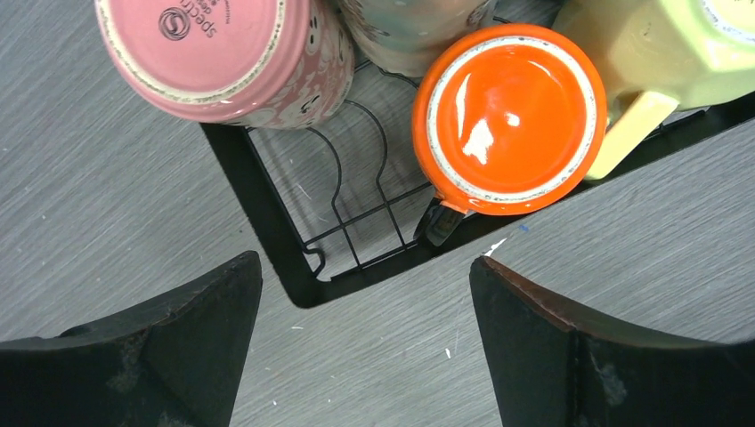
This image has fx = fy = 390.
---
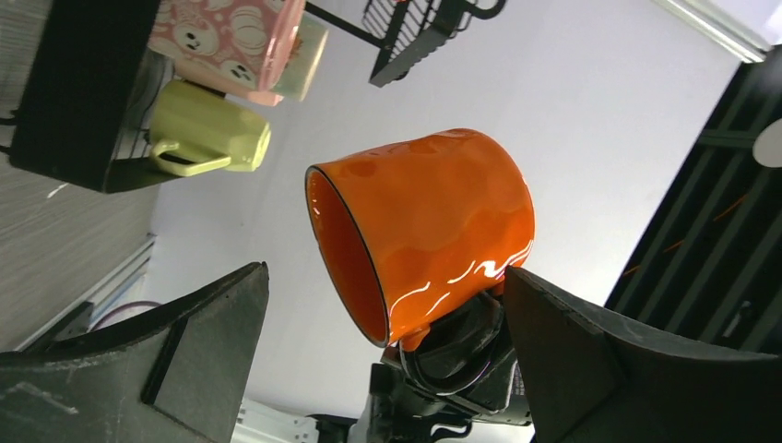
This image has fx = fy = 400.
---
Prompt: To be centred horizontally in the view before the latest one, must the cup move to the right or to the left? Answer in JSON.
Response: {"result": "left"}

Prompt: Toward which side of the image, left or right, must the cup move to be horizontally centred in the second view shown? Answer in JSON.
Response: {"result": "right"}

